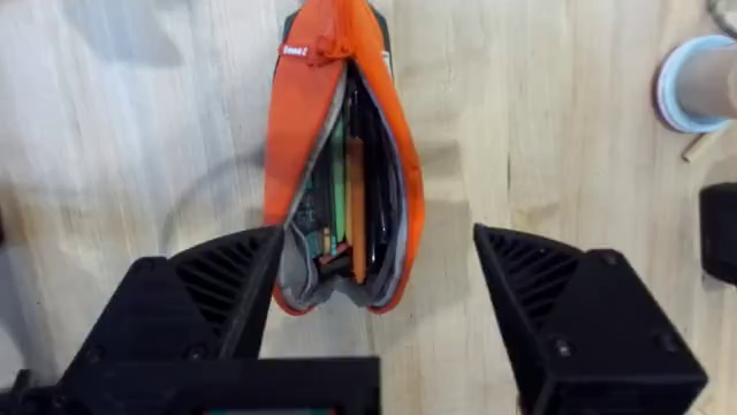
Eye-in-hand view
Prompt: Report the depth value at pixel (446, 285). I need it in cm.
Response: Estimated at 37.8 centimetres.

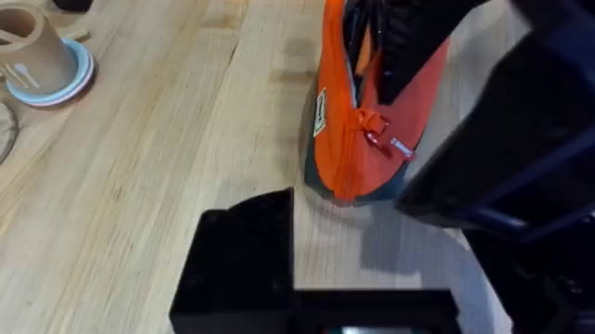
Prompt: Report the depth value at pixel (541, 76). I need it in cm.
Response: Estimated at 10.2 centimetres.

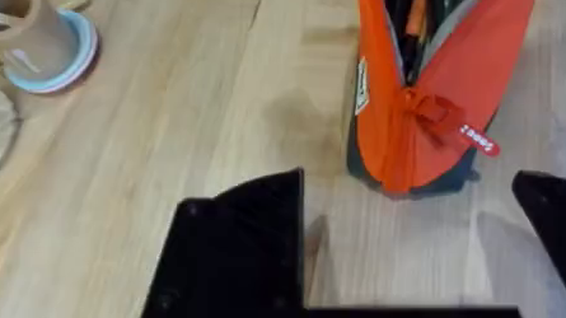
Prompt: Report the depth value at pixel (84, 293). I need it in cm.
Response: Estimated at 32.8 centimetres.

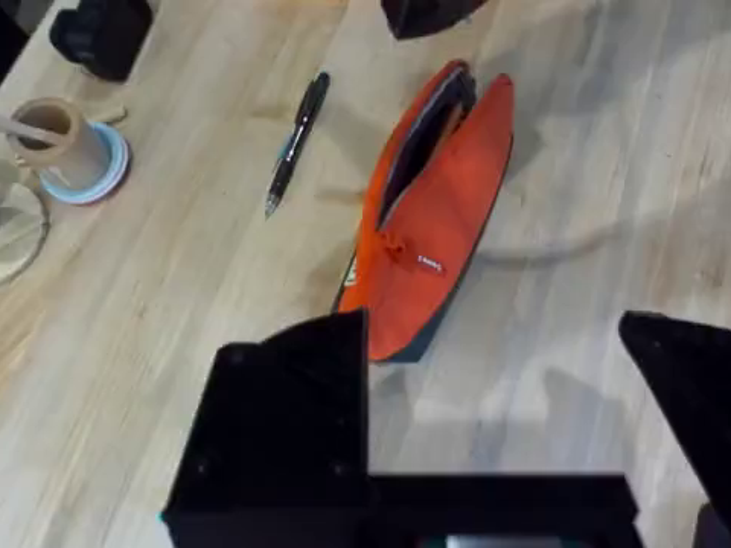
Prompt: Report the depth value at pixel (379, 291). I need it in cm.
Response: Estimated at 35.3 centimetres.

